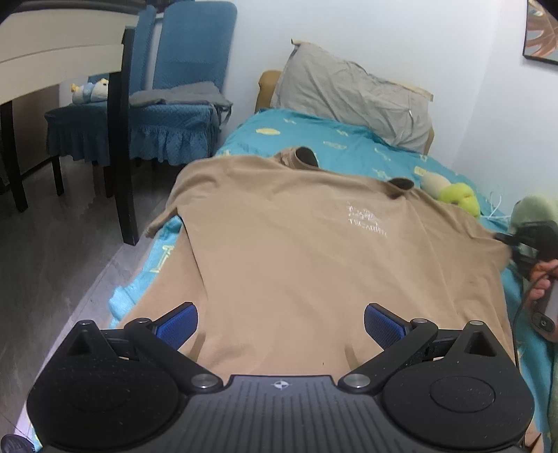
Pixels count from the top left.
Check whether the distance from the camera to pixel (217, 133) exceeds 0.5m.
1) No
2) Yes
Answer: 2)
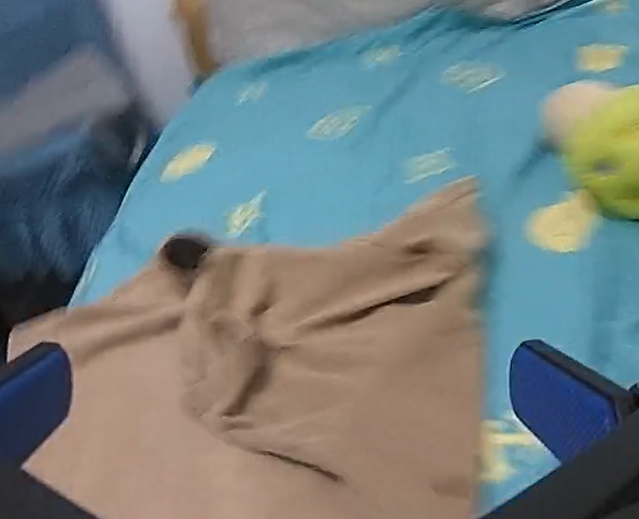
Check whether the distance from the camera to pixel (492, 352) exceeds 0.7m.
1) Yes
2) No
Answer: 2)
